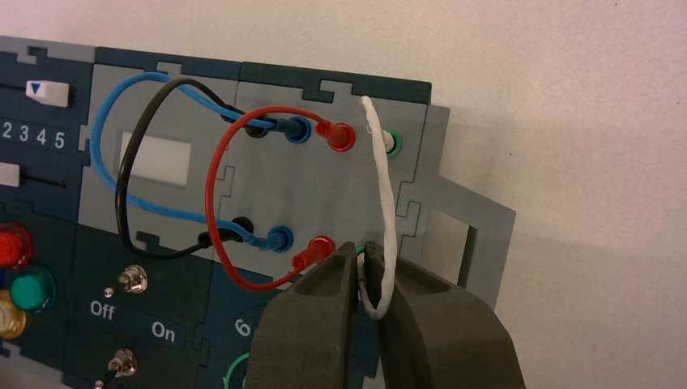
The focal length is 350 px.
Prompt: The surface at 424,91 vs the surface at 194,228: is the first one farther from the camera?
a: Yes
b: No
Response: b

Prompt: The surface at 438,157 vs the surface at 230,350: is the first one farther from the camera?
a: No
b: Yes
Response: a

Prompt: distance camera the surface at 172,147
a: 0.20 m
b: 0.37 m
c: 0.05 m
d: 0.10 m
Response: a

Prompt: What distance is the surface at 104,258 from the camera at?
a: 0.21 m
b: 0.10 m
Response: a

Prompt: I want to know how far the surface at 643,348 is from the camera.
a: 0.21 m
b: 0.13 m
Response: a

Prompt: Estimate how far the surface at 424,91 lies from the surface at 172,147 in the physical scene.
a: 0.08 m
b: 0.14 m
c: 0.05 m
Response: b

